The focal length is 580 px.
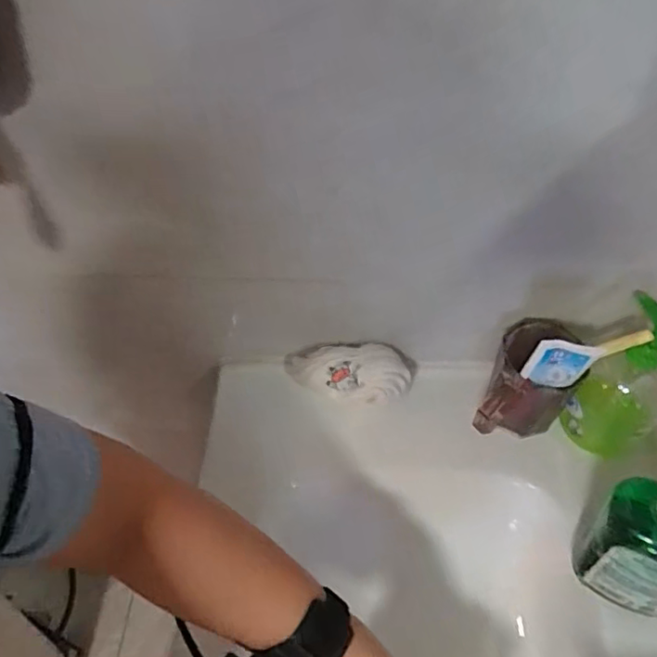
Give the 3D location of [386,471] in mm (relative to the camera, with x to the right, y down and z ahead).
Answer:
(59, 146, 591)

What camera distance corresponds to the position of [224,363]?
65.2 centimetres

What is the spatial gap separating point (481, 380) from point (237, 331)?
0.275m

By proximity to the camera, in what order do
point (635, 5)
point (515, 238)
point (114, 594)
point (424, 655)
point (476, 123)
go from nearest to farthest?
point (635, 5) → point (476, 123) → point (515, 238) → point (424, 655) → point (114, 594)

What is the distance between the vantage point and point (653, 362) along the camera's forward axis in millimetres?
502

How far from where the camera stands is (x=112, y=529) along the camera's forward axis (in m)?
0.337

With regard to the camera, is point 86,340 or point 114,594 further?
point 114,594

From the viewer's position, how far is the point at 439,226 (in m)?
0.506

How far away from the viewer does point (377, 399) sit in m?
0.591

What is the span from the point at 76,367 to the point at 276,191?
1.088 feet

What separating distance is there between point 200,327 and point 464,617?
1.316 feet

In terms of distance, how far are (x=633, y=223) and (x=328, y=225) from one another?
0.259 metres

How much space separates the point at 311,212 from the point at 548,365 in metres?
0.242

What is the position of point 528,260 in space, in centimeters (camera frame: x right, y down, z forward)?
(18.4, -6.3, 53.3)

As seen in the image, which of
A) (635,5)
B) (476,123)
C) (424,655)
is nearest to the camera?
(635,5)

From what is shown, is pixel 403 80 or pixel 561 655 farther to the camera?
pixel 561 655

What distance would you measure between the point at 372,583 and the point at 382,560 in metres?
0.024

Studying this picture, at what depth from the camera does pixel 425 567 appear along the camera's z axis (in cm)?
59.5

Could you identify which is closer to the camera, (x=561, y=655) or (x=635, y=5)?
(x=635, y=5)

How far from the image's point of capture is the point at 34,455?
0.282 meters

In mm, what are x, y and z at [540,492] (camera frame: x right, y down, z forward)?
(211, 163, 575)

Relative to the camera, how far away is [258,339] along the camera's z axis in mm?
625

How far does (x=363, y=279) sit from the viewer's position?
555 mm
